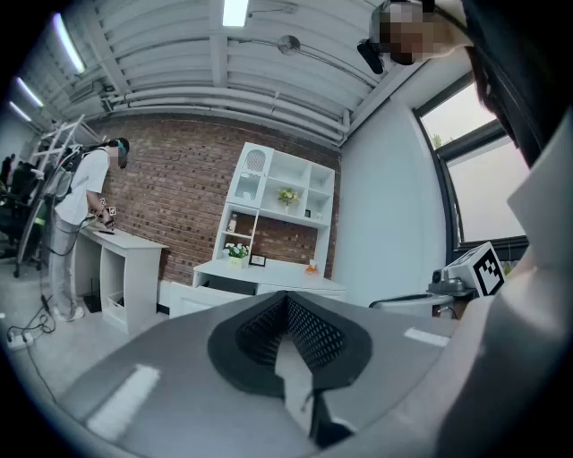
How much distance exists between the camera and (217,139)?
1440 millimetres

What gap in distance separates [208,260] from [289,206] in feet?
3.38

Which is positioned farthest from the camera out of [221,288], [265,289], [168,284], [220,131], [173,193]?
[220,131]

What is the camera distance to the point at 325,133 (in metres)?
1.55

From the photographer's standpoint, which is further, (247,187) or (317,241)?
(317,241)

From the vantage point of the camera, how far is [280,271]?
1199 millimetres

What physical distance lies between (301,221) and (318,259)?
0.45 meters

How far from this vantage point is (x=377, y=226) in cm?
112.2

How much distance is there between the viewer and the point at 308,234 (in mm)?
1586

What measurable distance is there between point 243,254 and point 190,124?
1.91m

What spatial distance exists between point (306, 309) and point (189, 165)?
185.4 centimetres

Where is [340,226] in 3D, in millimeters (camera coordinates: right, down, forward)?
(708, 16, 1682)

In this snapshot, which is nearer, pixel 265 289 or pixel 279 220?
pixel 265 289

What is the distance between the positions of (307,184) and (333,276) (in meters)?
1.15

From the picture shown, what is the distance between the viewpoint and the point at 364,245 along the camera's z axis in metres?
1.23

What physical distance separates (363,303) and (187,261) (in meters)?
1.78

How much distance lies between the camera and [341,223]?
1677 millimetres

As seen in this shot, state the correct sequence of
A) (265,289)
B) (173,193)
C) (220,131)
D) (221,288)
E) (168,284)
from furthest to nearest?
(220,131), (173,193), (168,284), (221,288), (265,289)

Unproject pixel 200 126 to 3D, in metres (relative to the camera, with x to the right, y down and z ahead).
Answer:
(-1.152, -1.331, 1.392)

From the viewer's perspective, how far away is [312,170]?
144.0cm

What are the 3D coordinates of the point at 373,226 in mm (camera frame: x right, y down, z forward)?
(841, 12, 1166)

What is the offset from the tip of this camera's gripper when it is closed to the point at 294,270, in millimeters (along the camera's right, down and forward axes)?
(75, 414, 1246)

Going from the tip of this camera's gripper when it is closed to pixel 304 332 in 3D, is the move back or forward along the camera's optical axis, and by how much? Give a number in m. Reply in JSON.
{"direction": "back", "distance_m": 0.039}

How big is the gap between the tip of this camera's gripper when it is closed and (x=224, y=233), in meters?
1.08

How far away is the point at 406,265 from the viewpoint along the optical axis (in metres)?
0.77

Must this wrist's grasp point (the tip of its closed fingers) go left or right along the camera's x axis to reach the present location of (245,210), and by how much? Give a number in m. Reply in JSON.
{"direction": "left", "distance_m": 0.379}

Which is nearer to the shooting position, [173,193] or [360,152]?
[173,193]
